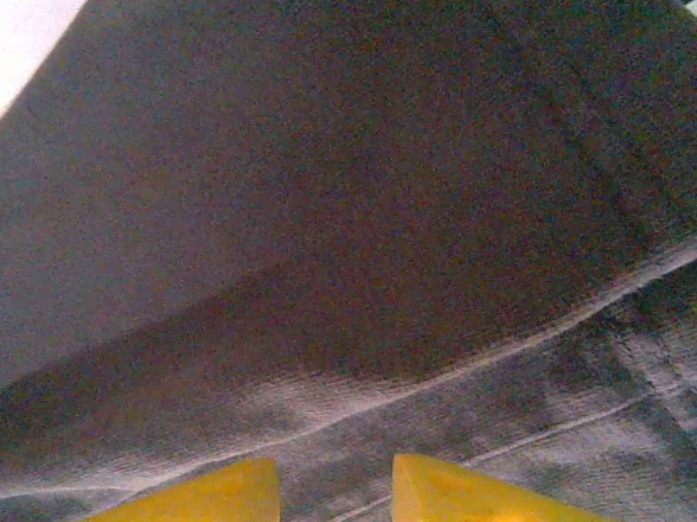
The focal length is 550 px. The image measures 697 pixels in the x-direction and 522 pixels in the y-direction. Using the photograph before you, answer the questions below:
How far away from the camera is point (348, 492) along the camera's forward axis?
13.4cm

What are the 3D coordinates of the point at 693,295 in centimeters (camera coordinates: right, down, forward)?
(6.1, 0.6, 9.9)

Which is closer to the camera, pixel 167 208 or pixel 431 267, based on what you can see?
pixel 431 267

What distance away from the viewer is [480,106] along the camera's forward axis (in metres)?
0.106

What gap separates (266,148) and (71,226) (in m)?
0.059

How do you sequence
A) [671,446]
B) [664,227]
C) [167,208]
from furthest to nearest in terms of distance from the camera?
1. [167,208]
2. [671,446]
3. [664,227]

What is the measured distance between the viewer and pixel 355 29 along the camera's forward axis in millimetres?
112

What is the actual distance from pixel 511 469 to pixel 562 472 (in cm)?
1.1

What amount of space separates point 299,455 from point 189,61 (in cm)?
9.7

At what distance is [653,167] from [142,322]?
0.116 metres

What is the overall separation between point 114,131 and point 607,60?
10.7 cm

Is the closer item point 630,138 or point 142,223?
point 630,138

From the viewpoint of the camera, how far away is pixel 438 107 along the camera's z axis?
109 millimetres

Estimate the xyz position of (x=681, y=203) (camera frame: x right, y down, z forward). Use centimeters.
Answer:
(5.2, -0.9, 8.8)

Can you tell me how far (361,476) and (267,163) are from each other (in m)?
0.077

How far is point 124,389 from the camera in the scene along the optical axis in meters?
0.133

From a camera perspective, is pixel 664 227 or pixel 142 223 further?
pixel 142 223

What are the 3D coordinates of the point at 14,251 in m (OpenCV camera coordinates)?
(-0.092, -0.003, 0.146)

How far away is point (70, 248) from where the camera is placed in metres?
0.141

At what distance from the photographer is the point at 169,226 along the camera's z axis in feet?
0.432

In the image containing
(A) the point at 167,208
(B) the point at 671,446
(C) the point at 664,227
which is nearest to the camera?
(C) the point at 664,227

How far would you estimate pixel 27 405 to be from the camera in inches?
5.73

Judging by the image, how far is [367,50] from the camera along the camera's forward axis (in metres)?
0.112
